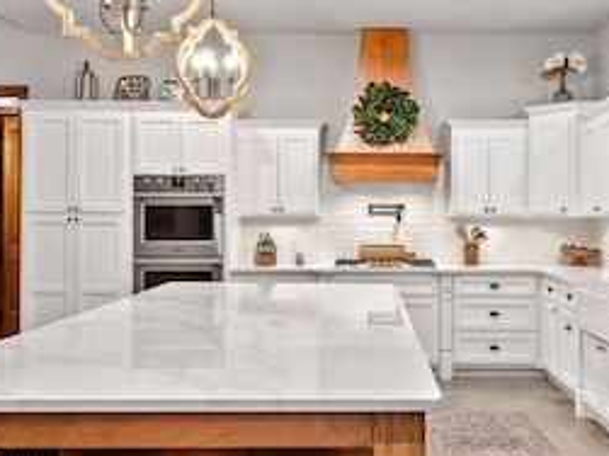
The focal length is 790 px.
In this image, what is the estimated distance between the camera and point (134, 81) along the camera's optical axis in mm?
6672

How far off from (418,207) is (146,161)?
233 centimetres

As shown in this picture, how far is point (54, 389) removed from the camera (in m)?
1.79

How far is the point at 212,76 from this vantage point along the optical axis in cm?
420

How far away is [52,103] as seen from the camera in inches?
252

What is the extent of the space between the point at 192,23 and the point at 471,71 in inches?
95.1

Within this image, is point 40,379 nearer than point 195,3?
Yes

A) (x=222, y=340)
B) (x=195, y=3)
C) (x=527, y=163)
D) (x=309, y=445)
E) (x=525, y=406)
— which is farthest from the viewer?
(x=527, y=163)

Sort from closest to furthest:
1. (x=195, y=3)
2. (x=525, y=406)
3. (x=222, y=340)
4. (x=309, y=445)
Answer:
1. (x=309, y=445)
2. (x=222, y=340)
3. (x=195, y=3)
4. (x=525, y=406)

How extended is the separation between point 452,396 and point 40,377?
420 centimetres

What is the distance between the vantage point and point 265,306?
3.37 m

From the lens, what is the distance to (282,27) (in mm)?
6749

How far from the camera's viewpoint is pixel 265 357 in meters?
2.16

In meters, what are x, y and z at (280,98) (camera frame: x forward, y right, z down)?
(6.96, -0.20, -1.14)

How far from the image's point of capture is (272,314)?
3130 millimetres

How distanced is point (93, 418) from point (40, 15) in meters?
5.50

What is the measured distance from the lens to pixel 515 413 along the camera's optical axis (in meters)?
5.10

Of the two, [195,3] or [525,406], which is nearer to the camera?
[195,3]

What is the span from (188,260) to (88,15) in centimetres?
213

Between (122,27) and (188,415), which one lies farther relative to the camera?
(122,27)

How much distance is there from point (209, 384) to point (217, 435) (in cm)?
13

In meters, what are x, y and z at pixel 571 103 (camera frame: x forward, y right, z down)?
(6.20, 2.14, -1.00)

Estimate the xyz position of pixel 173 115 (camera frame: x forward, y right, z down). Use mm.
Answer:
(6359, -1025, -897)
